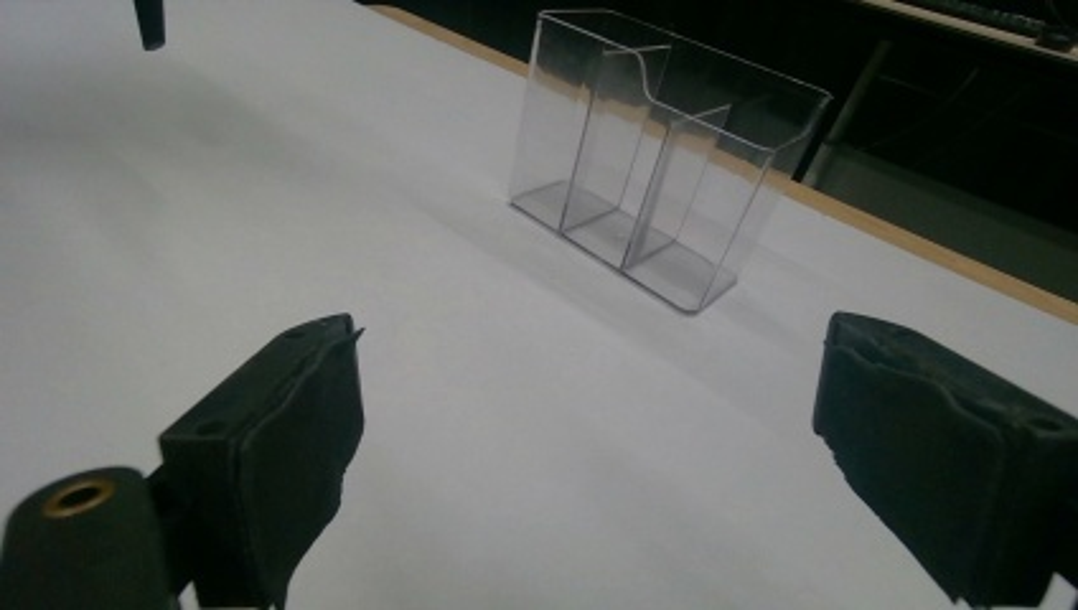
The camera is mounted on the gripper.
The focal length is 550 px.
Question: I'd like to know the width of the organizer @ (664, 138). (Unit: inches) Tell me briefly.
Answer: Something like 5 inches.

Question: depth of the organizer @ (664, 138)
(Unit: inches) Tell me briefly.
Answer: 9 inches.

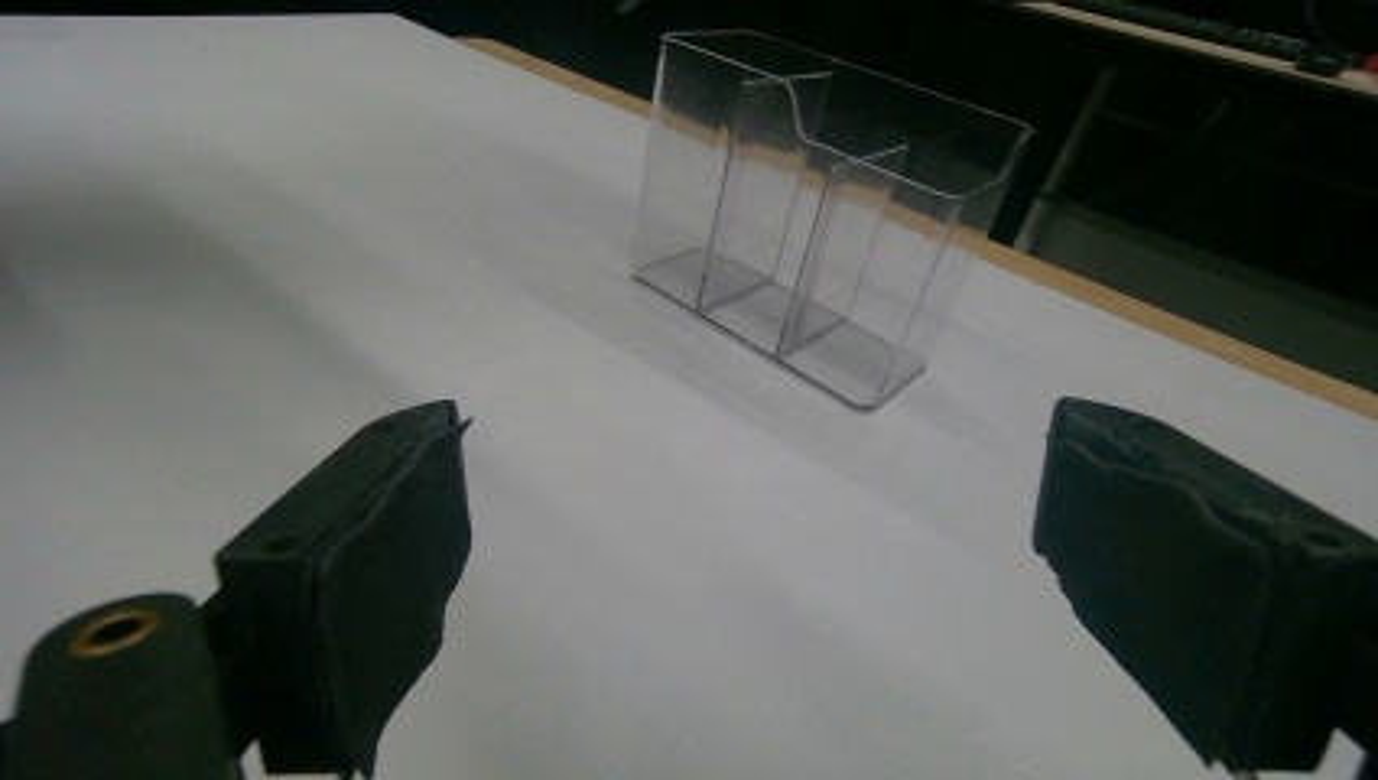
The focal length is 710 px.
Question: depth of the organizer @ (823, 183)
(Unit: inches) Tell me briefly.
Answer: 9 inches.

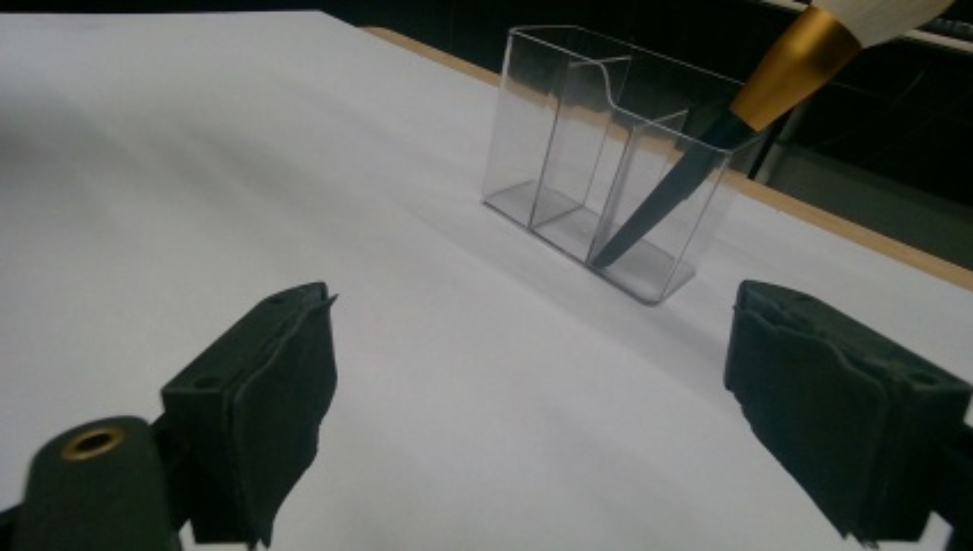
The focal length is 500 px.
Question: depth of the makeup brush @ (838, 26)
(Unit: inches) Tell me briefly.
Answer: 7 inches.

